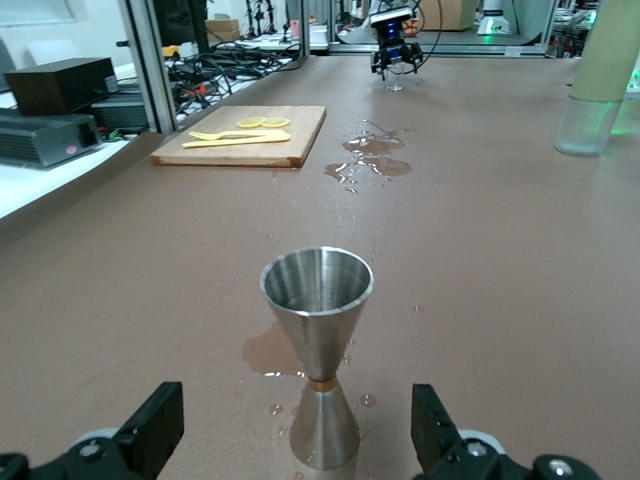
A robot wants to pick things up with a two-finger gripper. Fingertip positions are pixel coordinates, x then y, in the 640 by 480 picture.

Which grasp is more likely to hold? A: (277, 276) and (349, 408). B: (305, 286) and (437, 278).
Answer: A

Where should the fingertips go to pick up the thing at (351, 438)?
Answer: [[242, 328], [394, 322]]

